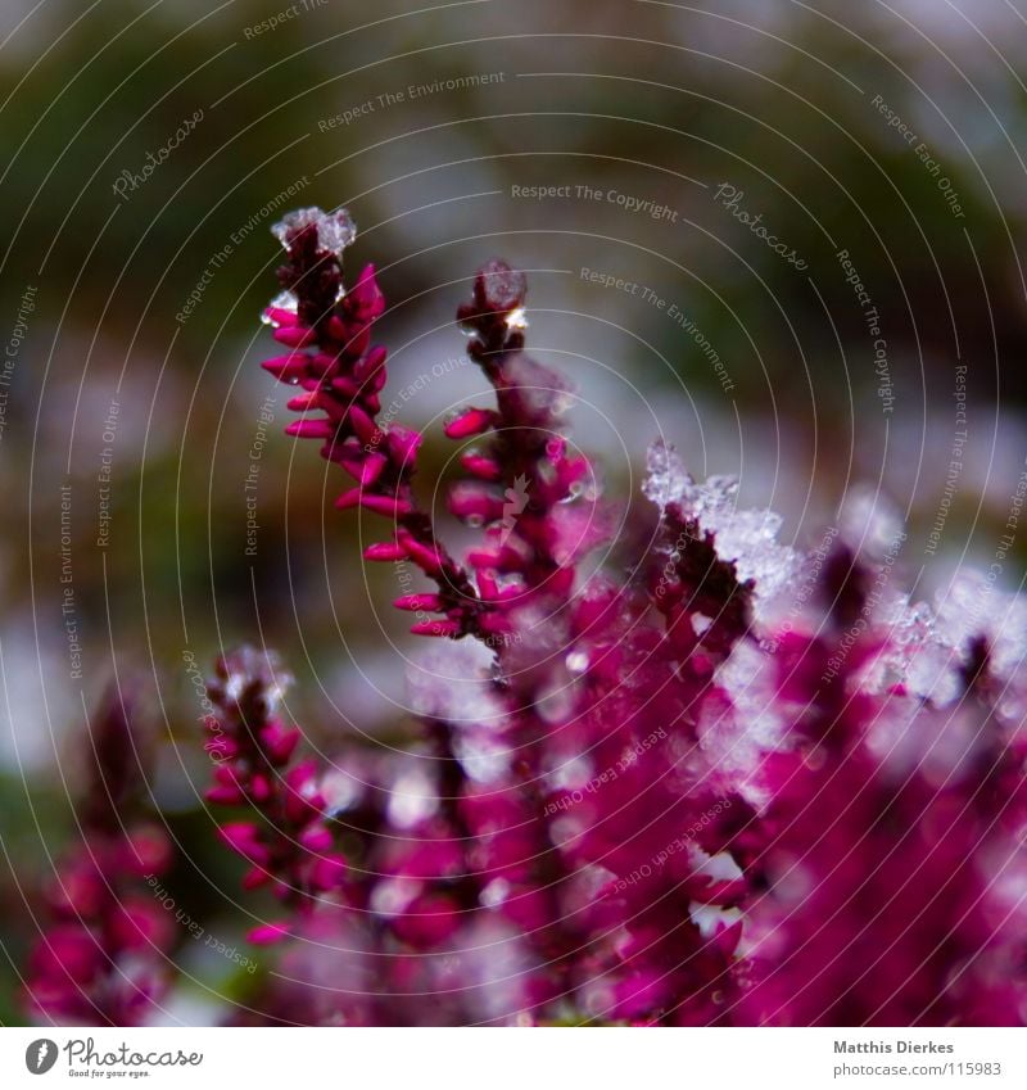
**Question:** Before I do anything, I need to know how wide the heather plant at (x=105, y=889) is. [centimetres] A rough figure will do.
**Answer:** 1 centimetre

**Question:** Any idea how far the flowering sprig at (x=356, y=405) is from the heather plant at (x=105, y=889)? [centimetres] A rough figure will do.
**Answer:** 5 centimetres

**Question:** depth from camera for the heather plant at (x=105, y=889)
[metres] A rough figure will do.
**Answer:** 0.15 metres

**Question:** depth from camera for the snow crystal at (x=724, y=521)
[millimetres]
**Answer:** 129 millimetres

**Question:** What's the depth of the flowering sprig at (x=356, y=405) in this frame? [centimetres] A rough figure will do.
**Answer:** 13 centimetres

